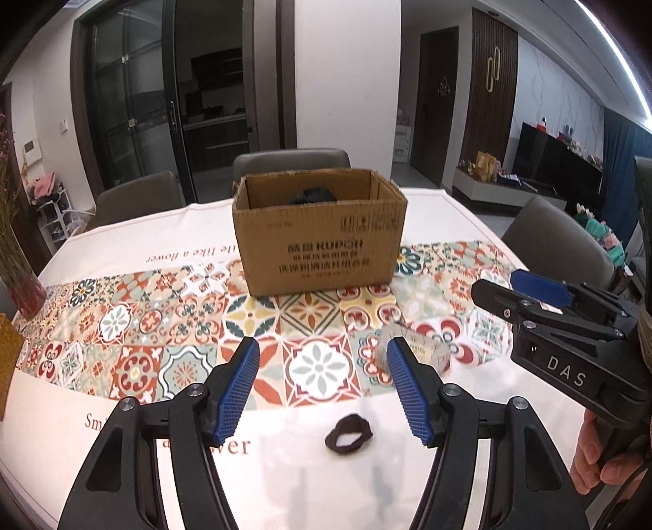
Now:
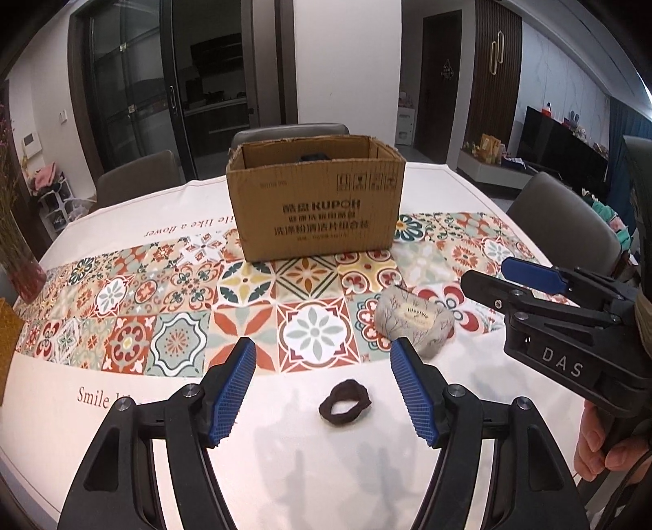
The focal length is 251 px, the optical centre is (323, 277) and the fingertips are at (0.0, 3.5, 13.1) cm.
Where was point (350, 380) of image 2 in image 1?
[353, 414]
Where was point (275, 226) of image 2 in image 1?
[279, 264]
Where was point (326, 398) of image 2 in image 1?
[331, 430]
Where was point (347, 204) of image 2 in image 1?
[350, 244]
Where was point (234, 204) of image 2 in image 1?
[240, 241]
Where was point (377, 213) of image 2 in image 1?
[379, 251]
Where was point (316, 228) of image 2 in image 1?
[319, 267]
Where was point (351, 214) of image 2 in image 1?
[353, 253]
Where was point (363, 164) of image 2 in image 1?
[366, 207]
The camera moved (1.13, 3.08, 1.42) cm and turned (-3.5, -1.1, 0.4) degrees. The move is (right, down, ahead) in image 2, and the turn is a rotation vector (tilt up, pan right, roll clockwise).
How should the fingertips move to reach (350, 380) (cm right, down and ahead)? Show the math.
Match in image 1: (353, 414)
Lens distortion: too large to triangulate
Depth ≈ 23.7 cm
Right of the camera ≈ 2.7 cm
Down from the camera ≈ 10.4 cm
Offset = (right, down, depth) - fingertips = (2.7, 10.4, 23.7) - (0.0, 3.5, 13.1) = (2.7, 6.9, 10.6) cm
If I closed now, would that point be between the fingertips? no
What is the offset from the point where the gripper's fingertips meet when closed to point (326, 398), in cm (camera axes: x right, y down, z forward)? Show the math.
Match in image 1: (331, 430)
Lens distortion: too large to triangulate
Depth ≈ 23.7 cm
Right of the camera ≈ 0.3 cm
Down from the camera ≈ 12.4 cm
Offset = (right, down, depth) - fingertips = (0.3, 12.4, 23.7) - (0.0, 3.5, 13.1) = (0.3, 8.9, 10.6) cm
If I closed now, would that point be between the fingertips? no
